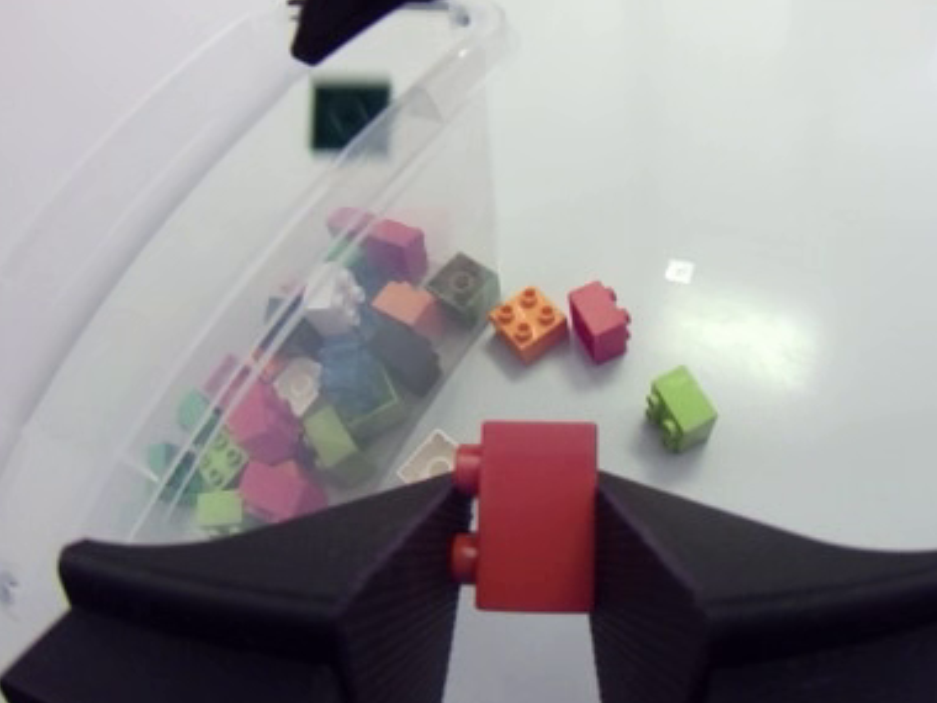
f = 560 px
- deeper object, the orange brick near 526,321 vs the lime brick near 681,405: the orange brick
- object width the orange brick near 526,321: 4 cm
